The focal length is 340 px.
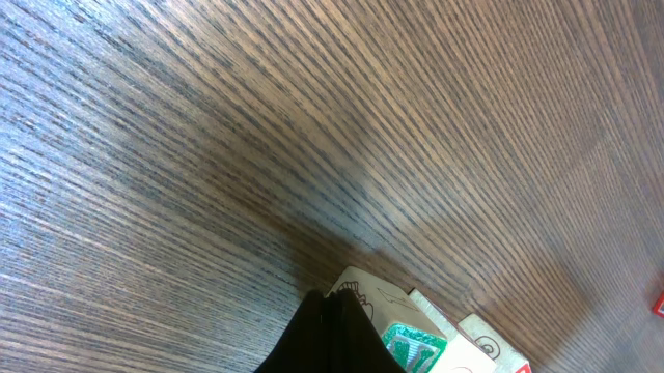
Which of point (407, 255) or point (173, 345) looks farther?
point (407, 255)

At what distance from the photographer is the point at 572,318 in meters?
0.203

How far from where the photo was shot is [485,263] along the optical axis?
0.496 ft

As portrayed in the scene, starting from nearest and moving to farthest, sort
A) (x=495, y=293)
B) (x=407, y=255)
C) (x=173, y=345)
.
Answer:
(x=173, y=345), (x=407, y=255), (x=495, y=293)

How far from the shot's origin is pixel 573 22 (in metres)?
0.122

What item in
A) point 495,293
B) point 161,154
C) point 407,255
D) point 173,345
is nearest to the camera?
point 161,154

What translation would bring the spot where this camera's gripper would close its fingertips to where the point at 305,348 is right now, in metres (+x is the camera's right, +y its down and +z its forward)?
(-0.004, -0.004, -0.033)

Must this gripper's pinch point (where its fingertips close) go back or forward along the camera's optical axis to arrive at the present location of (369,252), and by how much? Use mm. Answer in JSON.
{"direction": "forward", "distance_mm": 27}

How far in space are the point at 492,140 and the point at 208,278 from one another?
111 millimetres

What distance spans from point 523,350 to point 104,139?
22.7 centimetres

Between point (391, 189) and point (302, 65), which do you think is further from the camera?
point (391, 189)

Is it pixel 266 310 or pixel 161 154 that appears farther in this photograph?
pixel 266 310

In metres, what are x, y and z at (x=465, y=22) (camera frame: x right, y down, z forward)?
(0.042, -0.052, 0.105)

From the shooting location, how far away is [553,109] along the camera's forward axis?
5.26 inches

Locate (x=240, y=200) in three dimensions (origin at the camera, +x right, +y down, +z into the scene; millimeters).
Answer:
(-27, 4, 97)

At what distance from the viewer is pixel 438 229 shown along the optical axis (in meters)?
0.132

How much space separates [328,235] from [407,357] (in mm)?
45

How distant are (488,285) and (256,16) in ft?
0.487

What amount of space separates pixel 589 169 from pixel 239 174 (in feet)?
0.526

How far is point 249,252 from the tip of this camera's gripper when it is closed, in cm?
3.0

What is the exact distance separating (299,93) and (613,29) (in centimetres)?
13.1

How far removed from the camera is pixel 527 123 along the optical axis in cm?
13.1

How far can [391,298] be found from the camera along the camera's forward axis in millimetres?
114

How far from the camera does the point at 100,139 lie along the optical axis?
0.079m

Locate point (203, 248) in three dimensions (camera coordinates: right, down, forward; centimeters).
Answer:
(-3.8, 1.8, 9.8)

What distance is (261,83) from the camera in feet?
0.291

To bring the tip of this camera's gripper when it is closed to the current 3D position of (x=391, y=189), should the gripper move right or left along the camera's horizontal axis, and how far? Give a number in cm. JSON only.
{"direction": "right", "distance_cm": 2.1}
